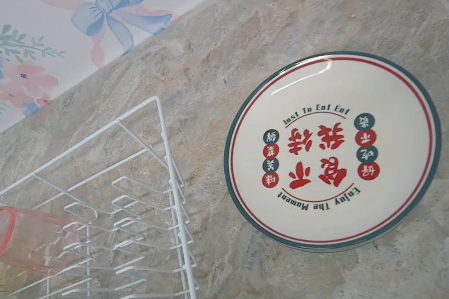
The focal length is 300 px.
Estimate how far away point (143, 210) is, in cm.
43.1
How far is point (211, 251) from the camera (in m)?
0.362
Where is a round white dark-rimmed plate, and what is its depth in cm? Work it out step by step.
Pixel: (332, 144)
Edges: (260, 84), (404, 216)
Apparent size = √((404 − 260)² + (216 − 84)²) = 195 px
Actual size ≈ 19.9 cm
Distance = focal length × actual size / apparent size = 300 × 19.9 / 195 = 30.6 cm
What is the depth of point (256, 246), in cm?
33.9
